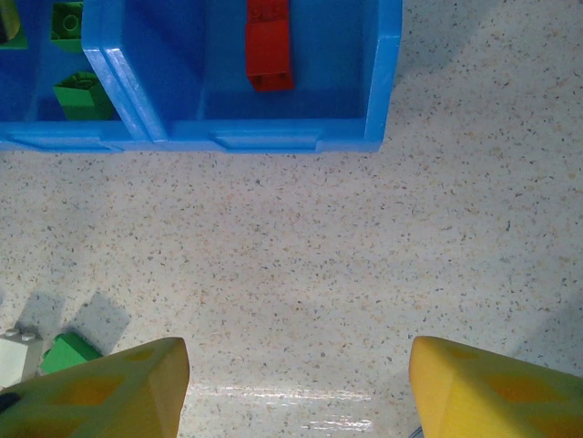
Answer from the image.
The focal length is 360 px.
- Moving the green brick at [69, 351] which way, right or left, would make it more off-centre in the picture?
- Left.
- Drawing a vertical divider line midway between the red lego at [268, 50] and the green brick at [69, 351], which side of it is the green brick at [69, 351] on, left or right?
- Left.
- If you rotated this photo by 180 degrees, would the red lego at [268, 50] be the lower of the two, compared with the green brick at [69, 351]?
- Yes.
